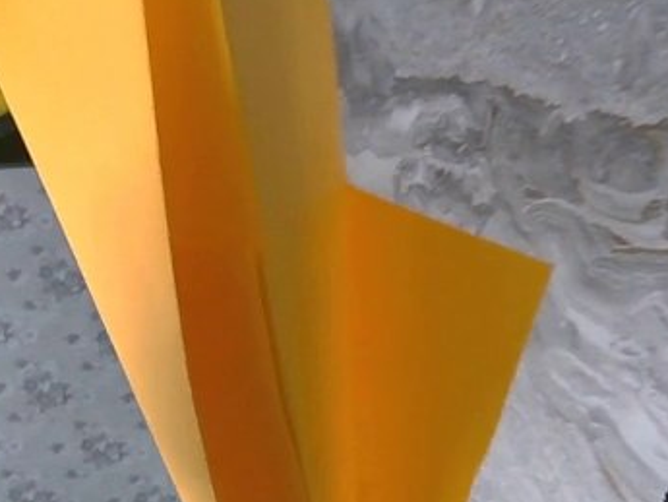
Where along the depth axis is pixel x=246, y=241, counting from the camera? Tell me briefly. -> I'd estimate 0.089 metres.
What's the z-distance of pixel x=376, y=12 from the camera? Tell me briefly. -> Its depth is about 0.496 metres.
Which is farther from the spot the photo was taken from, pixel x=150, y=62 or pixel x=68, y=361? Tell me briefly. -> I think pixel x=68, y=361.
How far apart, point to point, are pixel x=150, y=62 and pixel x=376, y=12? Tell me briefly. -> Looks like 0.437 metres.
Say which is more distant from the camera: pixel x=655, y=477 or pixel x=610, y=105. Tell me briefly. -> The farther one is pixel x=610, y=105.
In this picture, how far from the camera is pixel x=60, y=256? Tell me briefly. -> Estimated at 0.734 metres.
